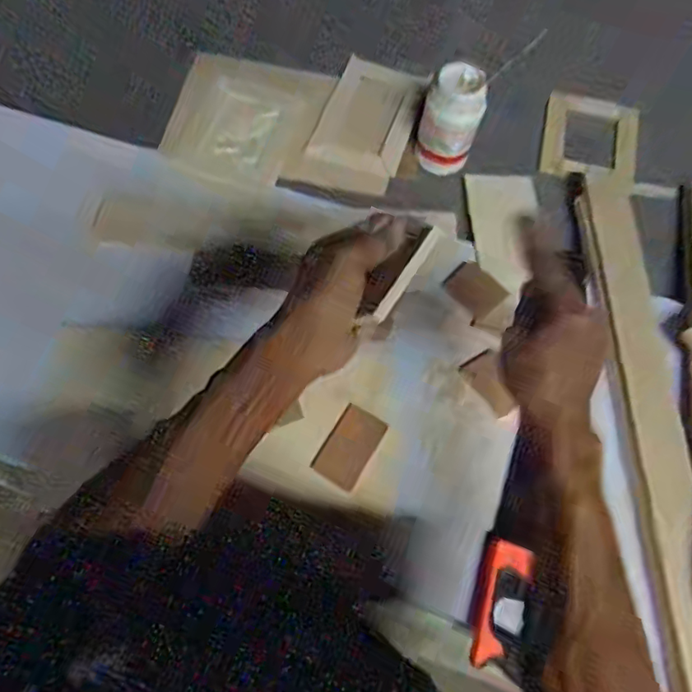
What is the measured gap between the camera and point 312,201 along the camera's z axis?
741mm

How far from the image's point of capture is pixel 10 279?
543 millimetres

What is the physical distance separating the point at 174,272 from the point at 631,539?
2.073 feet

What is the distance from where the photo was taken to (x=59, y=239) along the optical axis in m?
0.572

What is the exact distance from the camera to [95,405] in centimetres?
67.6

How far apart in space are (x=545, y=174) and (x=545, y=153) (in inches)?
1.57

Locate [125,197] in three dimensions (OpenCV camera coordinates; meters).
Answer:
(-0.261, -0.175, 0.612)

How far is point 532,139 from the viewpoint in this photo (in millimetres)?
808

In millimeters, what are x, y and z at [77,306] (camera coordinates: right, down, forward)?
(-325, -47, 620)

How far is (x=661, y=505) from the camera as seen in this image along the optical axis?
56.6cm

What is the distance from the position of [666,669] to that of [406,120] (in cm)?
74.1

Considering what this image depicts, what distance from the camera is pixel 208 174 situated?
26.80 inches

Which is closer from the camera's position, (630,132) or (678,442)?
(678,442)

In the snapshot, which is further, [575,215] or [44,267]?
[575,215]

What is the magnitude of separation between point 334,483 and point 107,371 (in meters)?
0.340

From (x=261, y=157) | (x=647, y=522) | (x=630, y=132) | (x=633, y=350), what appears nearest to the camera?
(x=647, y=522)

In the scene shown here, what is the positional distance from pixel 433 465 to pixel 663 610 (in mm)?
264

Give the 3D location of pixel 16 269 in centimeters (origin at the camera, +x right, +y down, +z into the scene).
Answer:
(-35.2, -8.1, 54.4)

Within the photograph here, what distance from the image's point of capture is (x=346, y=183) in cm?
75.1

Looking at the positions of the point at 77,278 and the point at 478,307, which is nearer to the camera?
the point at 77,278

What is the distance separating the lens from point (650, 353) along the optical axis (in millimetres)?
637

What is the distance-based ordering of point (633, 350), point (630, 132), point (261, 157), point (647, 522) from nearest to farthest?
point (647, 522)
point (633, 350)
point (261, 157)
point (630, 132)

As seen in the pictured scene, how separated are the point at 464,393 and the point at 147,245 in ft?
1.429
